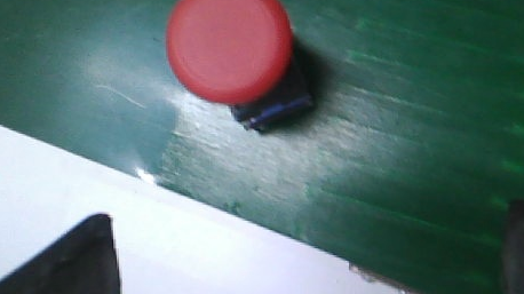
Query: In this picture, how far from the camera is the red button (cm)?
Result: Approx. 15.7 centimetres.
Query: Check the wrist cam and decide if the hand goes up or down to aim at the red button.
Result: Up.
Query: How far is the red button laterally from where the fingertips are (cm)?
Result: 2.4 centimetres to the left.
